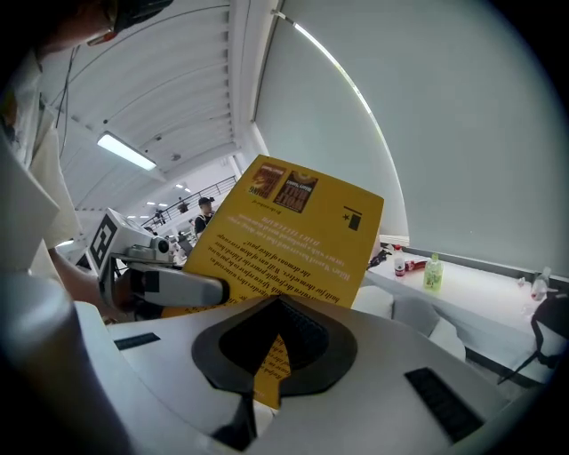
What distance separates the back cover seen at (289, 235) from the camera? 4.8 inches.
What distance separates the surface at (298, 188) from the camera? 5.4 inches.
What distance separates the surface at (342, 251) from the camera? 4.5 inches.
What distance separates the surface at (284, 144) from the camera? 60.6 inches.
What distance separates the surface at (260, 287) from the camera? 4.4 inches.
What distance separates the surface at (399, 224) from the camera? 31.4 inches.
